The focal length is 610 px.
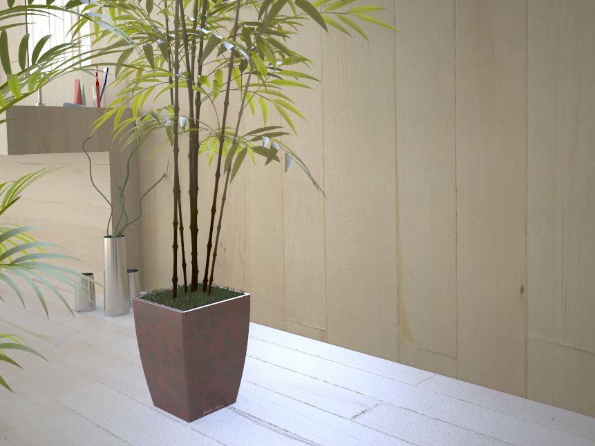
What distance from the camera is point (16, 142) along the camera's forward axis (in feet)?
7.14

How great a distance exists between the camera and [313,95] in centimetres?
186

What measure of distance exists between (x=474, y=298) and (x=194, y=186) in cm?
76

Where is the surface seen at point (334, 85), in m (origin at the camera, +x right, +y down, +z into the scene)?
(0.11, -0.41, 1.80)

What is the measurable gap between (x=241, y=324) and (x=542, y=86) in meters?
0.90

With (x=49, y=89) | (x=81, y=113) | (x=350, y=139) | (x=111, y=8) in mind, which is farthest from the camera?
(x=49, y=89)

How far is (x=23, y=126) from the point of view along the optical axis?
7.18 feet

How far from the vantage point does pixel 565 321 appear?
1.43 m

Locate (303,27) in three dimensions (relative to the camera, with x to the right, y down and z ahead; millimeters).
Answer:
(17, -607, 1856)

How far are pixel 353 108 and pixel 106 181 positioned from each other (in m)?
1.20

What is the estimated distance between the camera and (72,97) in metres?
2.88

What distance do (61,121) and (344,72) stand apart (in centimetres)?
116

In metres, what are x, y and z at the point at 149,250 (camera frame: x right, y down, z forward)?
(-0.62, 0.11, 2.56)

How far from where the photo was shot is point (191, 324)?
137cm

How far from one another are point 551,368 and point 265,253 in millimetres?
969

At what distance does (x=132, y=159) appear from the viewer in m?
2.53

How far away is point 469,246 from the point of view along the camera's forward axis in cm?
157

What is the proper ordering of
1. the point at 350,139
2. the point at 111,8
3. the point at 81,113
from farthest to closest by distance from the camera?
the point at 81,113 → the point at 350,139 → the point at 111,8

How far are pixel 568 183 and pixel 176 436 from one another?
1032mm

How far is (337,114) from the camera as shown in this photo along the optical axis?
5.92 ft

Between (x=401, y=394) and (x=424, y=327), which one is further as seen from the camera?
(x=424, y=327)

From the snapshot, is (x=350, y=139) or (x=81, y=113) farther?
(x=81, y=113)
